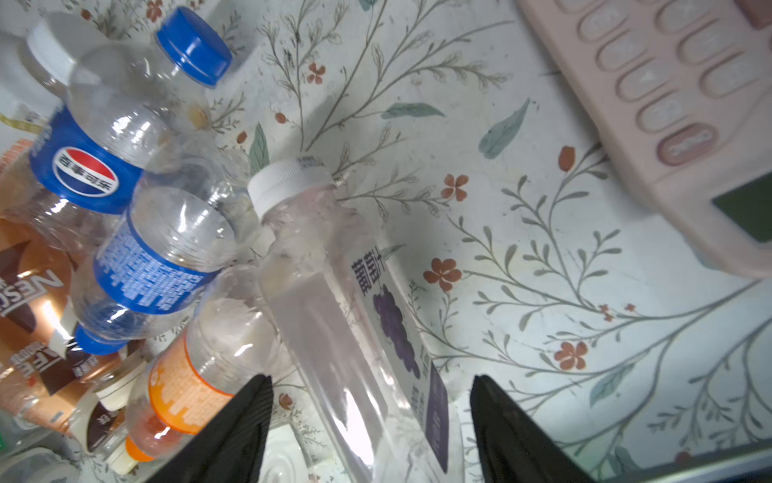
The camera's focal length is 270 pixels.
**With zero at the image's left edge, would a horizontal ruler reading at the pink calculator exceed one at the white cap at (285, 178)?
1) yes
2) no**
1

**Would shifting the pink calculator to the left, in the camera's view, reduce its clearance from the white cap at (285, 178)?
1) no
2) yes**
2

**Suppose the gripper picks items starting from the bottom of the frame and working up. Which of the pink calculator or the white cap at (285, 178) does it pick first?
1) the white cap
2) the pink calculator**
1

